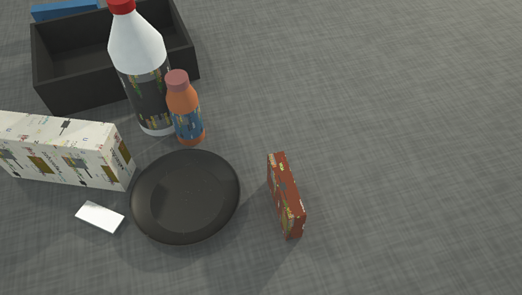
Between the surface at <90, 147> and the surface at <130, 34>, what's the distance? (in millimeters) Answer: 142 mm
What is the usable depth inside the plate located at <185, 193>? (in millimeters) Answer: 13 mm
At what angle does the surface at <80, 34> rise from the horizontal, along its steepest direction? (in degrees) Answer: 90°
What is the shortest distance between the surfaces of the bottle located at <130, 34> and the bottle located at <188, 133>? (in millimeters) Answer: 4 mm
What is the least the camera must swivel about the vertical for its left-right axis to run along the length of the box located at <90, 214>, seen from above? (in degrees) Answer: 23°
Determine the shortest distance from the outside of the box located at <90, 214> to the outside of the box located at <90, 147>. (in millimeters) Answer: 23 mm
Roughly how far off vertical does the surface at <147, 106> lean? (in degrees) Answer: 0°
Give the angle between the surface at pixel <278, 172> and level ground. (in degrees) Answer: 0°
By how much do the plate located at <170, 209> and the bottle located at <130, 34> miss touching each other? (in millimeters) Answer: 48 mm
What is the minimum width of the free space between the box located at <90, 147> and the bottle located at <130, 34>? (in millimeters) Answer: 59 mm
